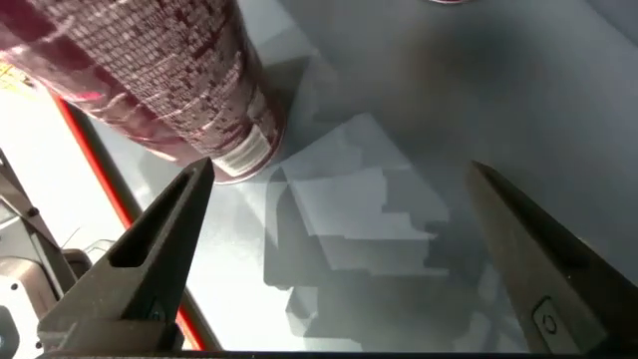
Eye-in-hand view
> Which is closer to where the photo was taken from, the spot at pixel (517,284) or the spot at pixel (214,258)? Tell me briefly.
The nearer one is the spot at pixel (517,284).
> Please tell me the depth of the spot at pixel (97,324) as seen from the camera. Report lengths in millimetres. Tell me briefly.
It's roughly 61 millimeters from the lens.
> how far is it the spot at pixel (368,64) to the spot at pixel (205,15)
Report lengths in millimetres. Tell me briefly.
About 140 millimeters, straight-line.
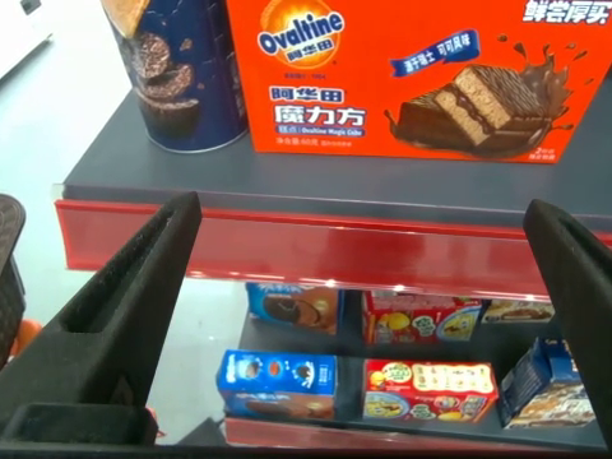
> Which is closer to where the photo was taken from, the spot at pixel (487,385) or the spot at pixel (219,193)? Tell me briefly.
The nearer one is the spot at pixel (219,193).
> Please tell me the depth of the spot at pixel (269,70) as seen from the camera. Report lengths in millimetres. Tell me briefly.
It's roughly 214 millimeters from the lens.
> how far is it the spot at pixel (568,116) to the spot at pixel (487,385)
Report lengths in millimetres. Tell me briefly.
About 358 millimeters, straight-line.
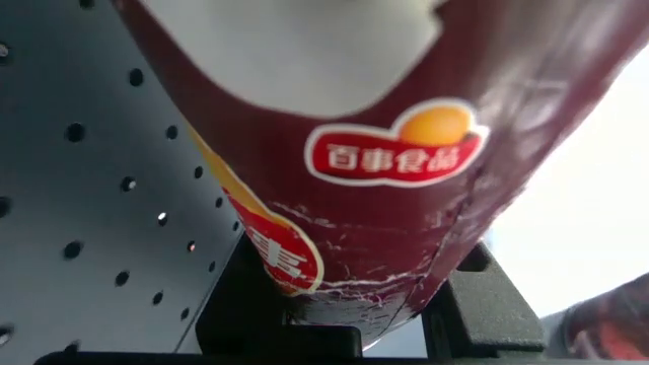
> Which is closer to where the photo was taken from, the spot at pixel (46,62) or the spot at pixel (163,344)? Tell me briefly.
The nearer one is the spot at pixel (46,62).
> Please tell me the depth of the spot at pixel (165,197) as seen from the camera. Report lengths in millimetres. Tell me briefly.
It's roughly 129 millimeters from the lens.
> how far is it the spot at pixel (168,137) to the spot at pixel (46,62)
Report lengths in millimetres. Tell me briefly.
About 46 millimeters, straight-line.
